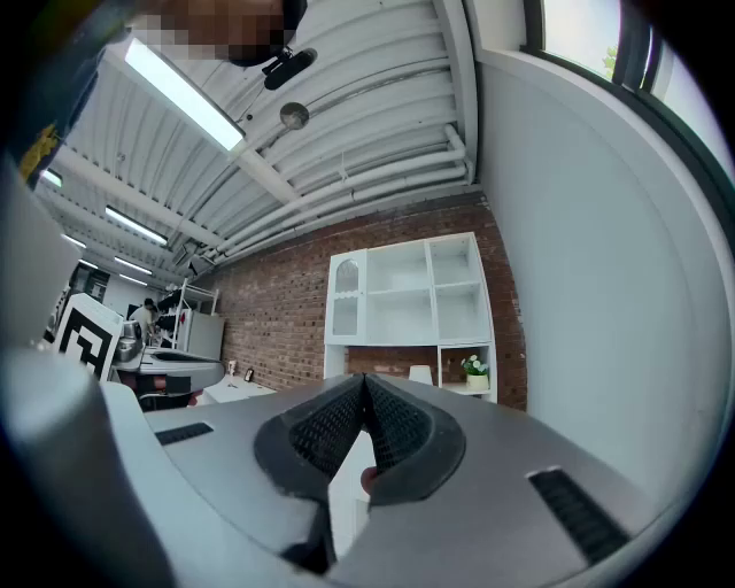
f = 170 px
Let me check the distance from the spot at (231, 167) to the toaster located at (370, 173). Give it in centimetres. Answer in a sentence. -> I don't see any toaster in this image.
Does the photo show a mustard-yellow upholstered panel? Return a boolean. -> False
